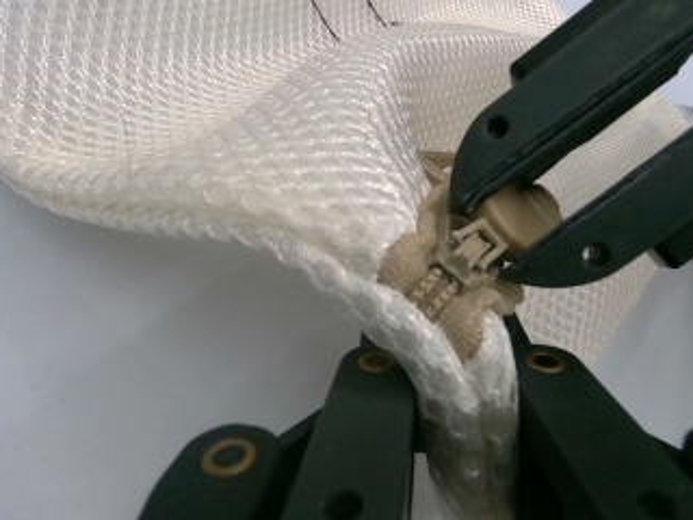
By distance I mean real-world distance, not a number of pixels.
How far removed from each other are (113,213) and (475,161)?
0.203 feet

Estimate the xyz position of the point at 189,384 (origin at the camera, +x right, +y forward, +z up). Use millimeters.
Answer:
(-33, 103, -27)

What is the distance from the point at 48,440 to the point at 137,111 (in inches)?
2.82

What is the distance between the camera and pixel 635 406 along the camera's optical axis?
14.2 cm

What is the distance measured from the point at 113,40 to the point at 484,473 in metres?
0.12

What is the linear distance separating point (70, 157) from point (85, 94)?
18 millimetres

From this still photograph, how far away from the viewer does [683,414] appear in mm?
147

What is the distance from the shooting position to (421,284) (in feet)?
0.21

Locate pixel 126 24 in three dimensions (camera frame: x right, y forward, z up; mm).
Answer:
(-53, 118, 57)

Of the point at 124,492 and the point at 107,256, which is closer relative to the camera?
the point at 124,492

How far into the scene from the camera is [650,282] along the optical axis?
0.579 feet

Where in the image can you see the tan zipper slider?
(468, 248)

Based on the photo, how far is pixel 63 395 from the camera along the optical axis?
0.311 feet

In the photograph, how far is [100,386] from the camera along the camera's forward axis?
0.320 ft

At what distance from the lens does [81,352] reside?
0.10 meters

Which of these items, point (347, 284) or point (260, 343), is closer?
point (347, 284)

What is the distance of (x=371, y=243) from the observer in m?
0.07

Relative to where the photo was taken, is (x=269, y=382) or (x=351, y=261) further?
(x=269, y=382)
